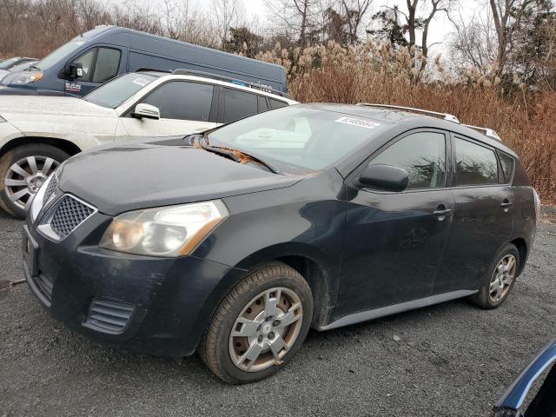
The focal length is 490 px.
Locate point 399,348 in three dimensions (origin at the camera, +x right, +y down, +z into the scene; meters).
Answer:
(0.84, 0.98, 3.44)

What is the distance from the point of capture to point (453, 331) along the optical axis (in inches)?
154

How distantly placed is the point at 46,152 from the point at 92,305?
10.4 feet

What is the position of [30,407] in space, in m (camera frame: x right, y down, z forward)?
(-1.17, 0.94, 2.34)

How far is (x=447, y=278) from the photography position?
12.3 ft

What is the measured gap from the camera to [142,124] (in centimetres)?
560

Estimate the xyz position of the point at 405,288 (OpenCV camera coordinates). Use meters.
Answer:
(0.88, 0.56, 3.44)

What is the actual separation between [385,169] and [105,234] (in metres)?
1.63

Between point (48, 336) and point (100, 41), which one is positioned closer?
point (48, 336)

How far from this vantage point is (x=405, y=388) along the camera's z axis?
9.73ft

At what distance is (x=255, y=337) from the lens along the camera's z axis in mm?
2713

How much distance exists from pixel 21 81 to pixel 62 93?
0.65m

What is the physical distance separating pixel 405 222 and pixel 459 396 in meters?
1.10

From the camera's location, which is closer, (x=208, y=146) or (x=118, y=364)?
(x=118, y=364)

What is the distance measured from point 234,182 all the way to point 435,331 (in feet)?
7.06

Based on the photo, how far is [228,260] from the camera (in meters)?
2.46

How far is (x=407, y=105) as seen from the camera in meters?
10.8

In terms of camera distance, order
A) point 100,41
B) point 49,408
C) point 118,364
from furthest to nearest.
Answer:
point 100,41
point 118,364
point 49,408

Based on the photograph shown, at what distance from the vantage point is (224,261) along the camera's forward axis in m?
2.45

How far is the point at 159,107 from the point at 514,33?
13.5m

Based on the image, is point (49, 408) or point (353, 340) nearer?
point (49, 408)

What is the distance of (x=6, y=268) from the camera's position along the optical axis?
152 inches

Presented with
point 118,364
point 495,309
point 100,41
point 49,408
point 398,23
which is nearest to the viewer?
point 49,408
